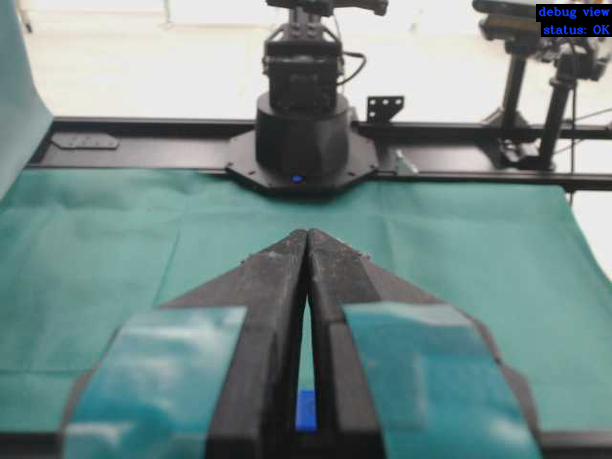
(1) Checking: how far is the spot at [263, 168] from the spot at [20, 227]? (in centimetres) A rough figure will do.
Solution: 30 centimetres.
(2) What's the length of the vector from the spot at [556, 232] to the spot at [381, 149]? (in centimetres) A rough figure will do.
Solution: 28 centimetres.
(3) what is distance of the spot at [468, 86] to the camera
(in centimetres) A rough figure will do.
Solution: 300 centimetres.
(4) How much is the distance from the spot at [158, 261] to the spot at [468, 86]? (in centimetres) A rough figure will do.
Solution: 307 centimetres.
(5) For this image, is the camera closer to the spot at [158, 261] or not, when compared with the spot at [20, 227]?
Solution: Yes.
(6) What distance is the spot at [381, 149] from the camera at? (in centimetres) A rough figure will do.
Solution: 89 centimetres.
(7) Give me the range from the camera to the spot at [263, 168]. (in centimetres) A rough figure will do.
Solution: 79 centimetres.
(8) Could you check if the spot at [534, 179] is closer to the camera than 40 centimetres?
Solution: No.
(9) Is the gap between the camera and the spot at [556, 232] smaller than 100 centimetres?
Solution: Yes.
